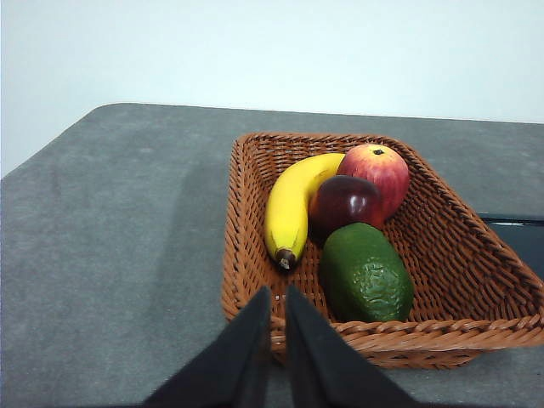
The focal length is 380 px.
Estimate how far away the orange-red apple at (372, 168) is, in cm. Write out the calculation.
Physical span ≈ 6.9 cm
Endpoints: (353, 147), (402, 201)
Span in pixels = √((402 - 353)² + (201 - 147)²) = 73 px
Depth = focal length · physical span / span in pixels = 380 · 6.9 / 73 = 35.9 cm
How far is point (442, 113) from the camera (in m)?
0.744
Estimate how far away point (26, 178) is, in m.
0.446
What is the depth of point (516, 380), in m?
0.249
